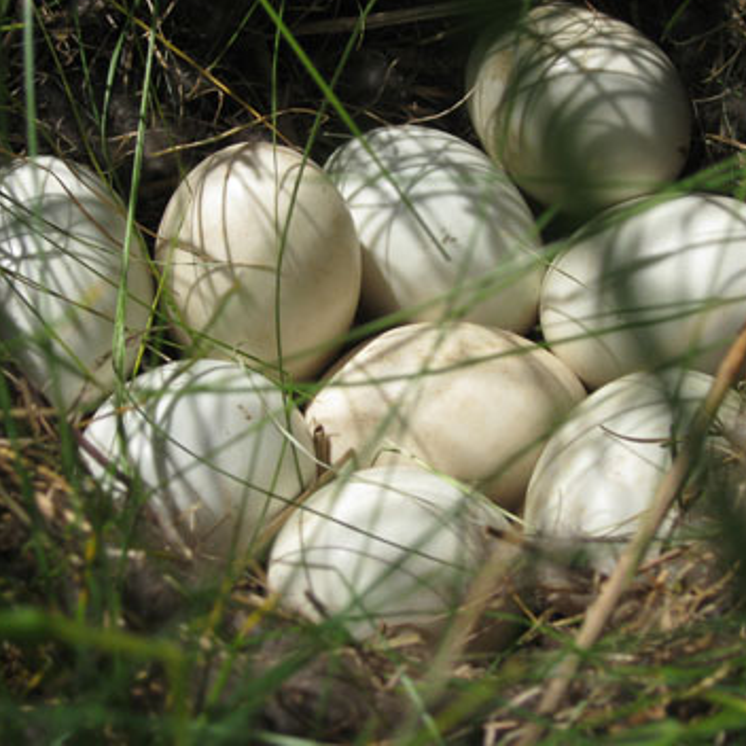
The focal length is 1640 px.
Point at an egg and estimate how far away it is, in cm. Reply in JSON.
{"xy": [670, 289], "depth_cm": 35.7}
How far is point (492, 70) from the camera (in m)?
0.399
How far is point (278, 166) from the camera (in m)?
0.364
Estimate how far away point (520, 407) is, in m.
0.353
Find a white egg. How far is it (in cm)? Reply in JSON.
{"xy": [448, 403], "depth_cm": 35.2}
